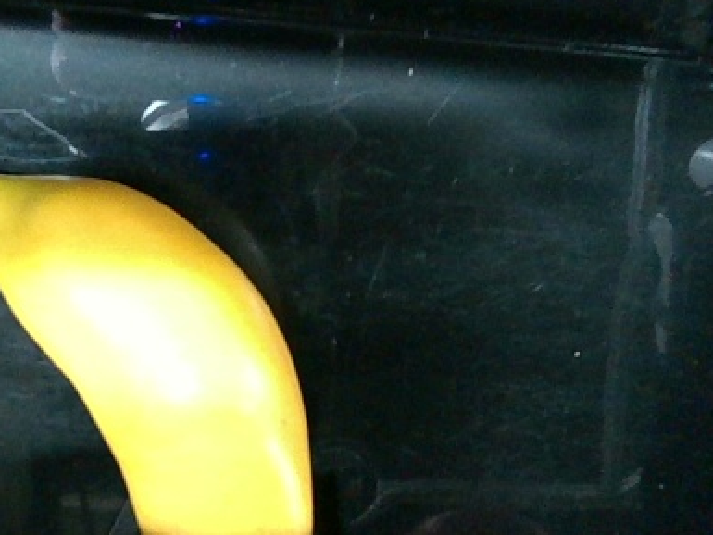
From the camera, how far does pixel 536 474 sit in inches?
7.56

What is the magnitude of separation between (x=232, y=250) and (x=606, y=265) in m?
0.089

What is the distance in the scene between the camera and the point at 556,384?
0.185 meters

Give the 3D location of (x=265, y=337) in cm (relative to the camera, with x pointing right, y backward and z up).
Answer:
(-1.7, -13.0, -1.3)

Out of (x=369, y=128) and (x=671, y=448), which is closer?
(x=369, y=128)

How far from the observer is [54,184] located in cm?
13.0

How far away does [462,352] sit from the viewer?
0.178m

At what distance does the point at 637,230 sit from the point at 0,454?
0.161 meters

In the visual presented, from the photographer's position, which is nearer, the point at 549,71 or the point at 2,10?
the point at 2,10

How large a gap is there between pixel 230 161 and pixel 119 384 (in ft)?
0.187

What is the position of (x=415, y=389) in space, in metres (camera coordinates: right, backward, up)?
(0.014, -0.179, -0.030)

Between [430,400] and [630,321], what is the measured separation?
53 mm

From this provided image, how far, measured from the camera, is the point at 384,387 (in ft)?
0.581

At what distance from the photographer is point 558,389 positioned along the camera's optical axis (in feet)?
0.610

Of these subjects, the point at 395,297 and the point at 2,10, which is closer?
the point at 2,10

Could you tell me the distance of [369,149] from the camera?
160mm

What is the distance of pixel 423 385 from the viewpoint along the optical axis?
7.04 inches

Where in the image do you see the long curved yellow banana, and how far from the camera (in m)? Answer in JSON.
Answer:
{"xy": [160, 406], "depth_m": 0.120}
